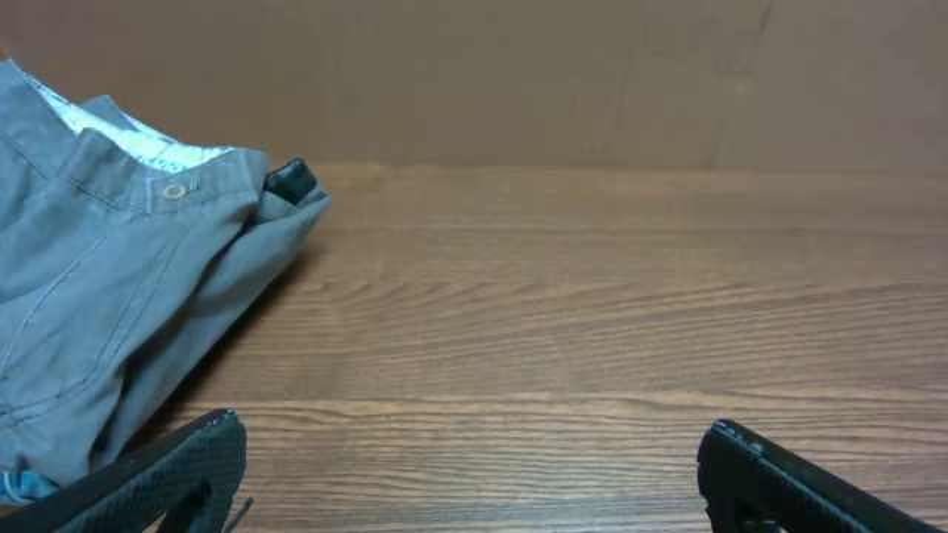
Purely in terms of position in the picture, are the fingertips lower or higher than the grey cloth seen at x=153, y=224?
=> Lower.
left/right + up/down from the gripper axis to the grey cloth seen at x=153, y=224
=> 194 millimetres left; 31 millimetres down.
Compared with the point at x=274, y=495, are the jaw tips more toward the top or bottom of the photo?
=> Top.
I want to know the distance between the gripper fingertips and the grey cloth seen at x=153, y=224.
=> Roughly 280 millimetres.
